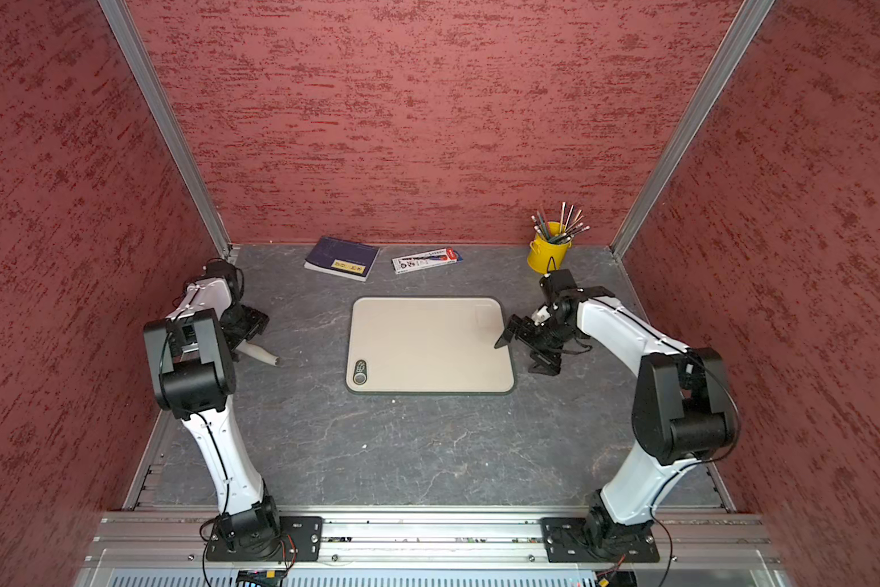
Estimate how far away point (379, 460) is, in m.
0.846
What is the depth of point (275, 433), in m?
0.884
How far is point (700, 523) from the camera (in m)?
0.785
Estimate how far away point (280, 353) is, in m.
1.000
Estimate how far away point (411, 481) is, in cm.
82.3
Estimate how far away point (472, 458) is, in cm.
85.1
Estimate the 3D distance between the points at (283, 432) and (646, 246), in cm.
105.8
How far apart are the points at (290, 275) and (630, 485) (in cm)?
92.0
